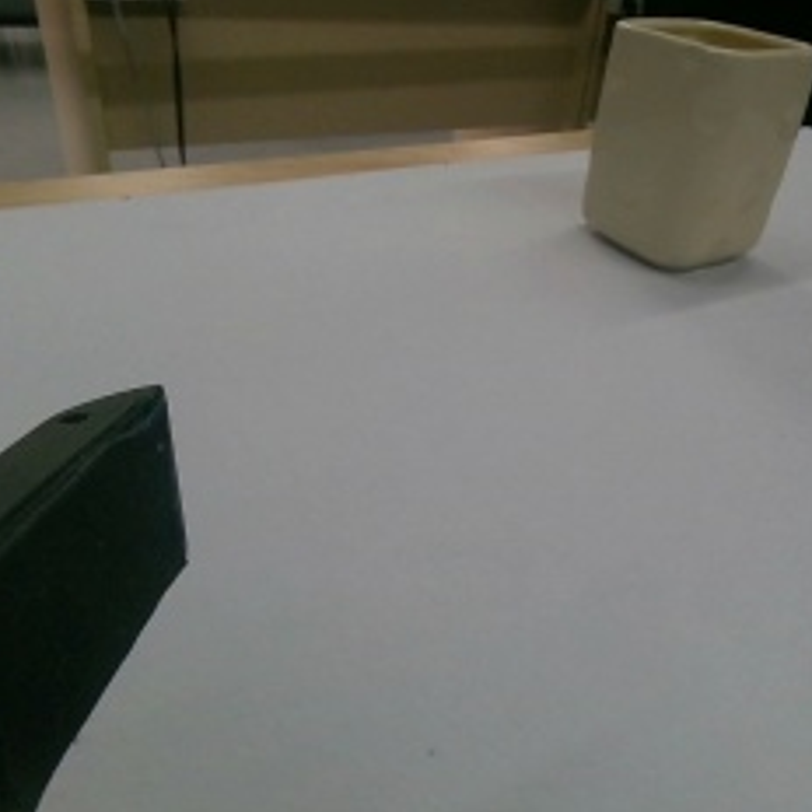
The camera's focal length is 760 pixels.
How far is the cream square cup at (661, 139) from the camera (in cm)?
38.4
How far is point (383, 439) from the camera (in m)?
0.26
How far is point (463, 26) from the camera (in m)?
1.72
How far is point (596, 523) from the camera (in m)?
0.24
